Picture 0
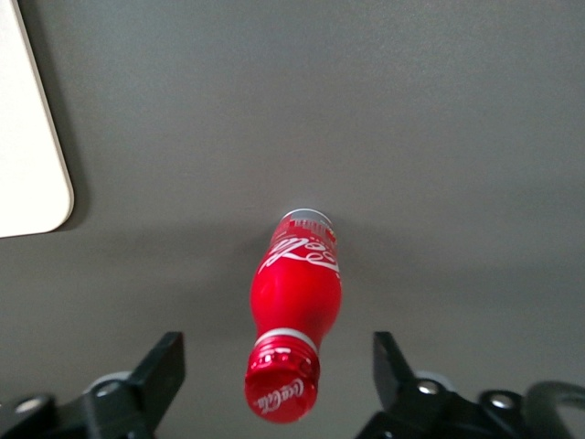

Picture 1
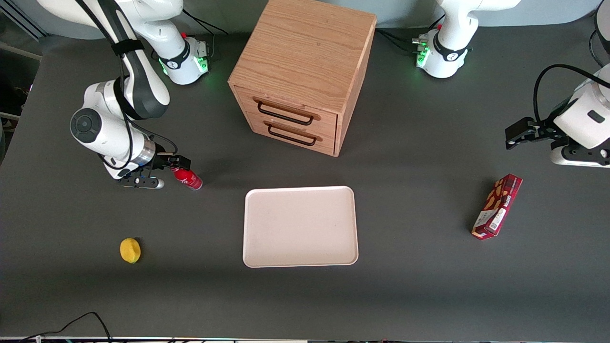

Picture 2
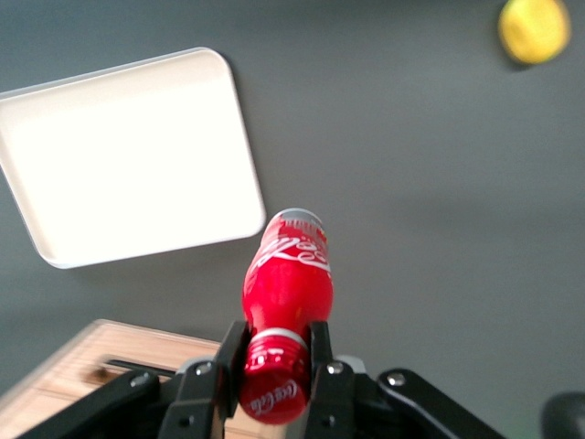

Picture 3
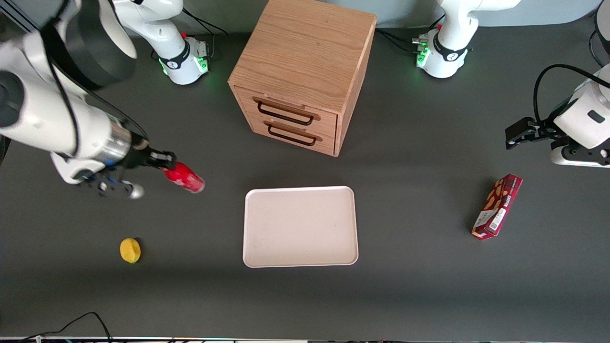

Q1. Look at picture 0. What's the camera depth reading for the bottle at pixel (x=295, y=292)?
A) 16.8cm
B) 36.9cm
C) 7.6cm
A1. A

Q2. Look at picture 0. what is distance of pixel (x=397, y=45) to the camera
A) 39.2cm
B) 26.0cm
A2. B

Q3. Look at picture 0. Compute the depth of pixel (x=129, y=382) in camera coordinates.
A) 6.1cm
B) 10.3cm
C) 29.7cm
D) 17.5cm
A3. B

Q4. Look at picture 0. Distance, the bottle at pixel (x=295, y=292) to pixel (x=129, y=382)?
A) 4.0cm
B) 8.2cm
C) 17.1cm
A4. B

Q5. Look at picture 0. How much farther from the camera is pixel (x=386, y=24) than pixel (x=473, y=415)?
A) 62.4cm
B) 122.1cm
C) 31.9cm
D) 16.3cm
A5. D

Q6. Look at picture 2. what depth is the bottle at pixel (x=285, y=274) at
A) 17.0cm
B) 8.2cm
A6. A

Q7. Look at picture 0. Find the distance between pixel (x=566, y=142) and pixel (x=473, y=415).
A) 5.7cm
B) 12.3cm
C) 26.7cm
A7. C

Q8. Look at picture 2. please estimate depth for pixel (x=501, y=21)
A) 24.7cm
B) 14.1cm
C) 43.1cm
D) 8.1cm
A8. C

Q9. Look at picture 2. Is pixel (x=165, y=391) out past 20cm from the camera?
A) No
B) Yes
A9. A

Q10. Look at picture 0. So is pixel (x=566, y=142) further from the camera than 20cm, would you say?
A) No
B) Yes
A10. B

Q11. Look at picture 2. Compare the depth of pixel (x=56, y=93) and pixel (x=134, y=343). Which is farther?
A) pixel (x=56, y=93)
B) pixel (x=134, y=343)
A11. B

